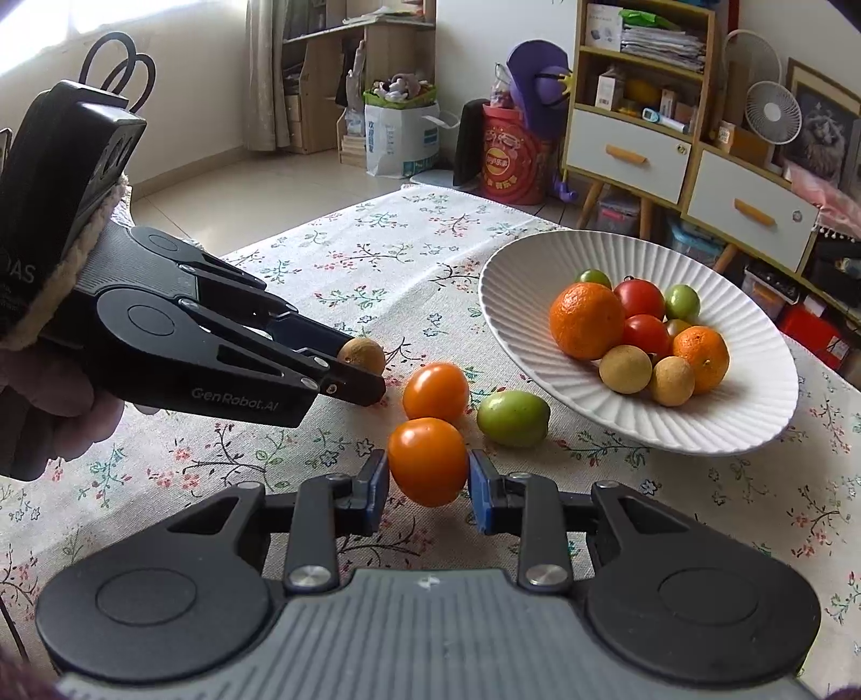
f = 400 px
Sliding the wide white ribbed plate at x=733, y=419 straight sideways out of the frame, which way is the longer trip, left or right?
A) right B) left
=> B) left
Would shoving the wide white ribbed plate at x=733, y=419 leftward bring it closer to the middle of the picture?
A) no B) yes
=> B) yes
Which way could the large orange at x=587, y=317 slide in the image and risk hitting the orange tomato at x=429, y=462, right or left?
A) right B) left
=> B) left
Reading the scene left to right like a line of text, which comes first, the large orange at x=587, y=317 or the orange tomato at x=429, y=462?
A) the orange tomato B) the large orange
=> A) the orange tomato
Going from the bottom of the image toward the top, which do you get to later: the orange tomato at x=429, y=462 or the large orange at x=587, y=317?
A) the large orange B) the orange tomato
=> A) the large orange
